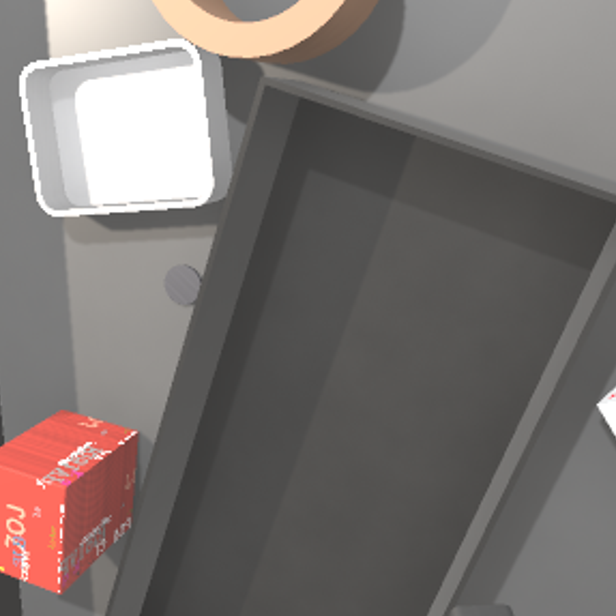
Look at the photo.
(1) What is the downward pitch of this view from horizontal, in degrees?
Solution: About 69°
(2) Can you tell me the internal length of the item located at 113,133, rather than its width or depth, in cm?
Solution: About 9.6cm
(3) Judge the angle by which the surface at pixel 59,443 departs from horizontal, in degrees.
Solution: About 90°
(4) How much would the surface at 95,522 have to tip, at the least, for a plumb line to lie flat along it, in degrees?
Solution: About 0°
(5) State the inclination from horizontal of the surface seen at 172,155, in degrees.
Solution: About 0°
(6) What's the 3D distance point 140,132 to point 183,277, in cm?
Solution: About 7.9cm
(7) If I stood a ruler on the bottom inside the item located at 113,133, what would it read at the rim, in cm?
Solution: About 2.2cm
